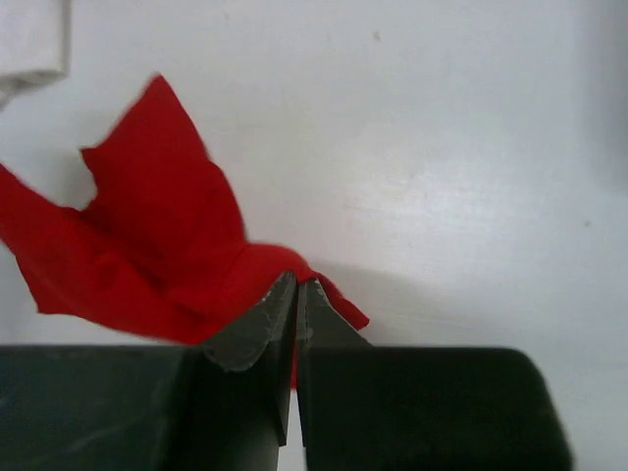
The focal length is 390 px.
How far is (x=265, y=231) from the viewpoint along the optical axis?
1.339 ft

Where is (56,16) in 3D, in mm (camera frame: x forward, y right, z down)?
(597, -405, -354)

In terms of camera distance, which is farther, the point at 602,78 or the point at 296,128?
the point at 296,128

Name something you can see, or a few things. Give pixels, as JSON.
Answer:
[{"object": "red cloth", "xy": [148, 255]}]

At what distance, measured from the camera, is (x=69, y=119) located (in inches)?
22.19

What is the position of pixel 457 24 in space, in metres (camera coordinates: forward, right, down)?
(0.362, 0.136, -0.207)

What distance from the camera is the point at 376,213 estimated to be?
36.5cm

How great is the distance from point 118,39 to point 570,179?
0.597 m

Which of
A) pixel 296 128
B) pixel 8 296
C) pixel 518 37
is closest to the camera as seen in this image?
pixel 518 37

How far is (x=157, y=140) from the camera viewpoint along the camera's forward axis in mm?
461

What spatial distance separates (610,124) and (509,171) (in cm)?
8.0

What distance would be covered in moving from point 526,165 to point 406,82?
0.137m

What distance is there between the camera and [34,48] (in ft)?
1.962

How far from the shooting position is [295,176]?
40.5 cm

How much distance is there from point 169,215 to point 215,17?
0.865ft

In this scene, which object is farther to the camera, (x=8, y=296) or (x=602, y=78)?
(x=8, y=296)

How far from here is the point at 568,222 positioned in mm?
304

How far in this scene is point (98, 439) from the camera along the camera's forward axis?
3.0 centimetres
